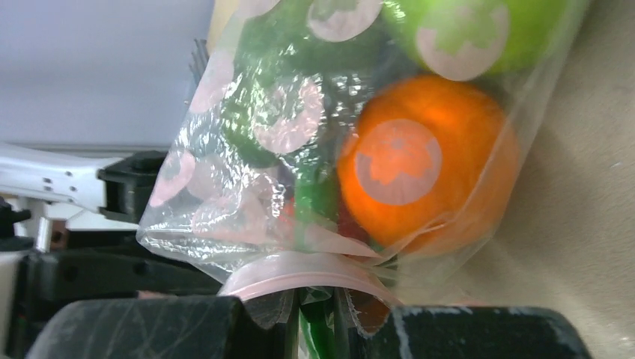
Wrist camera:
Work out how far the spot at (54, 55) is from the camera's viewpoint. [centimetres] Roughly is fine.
54 cm

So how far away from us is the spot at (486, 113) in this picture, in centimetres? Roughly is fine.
11 cm

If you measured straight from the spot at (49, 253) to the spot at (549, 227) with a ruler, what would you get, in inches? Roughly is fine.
9 in

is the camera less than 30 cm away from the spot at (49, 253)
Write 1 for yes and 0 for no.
1

